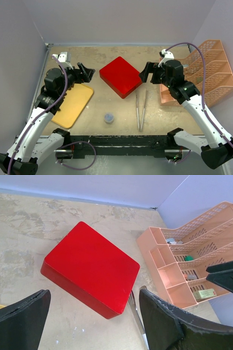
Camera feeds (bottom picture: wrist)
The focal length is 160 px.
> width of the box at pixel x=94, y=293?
about 24.2 centimeters
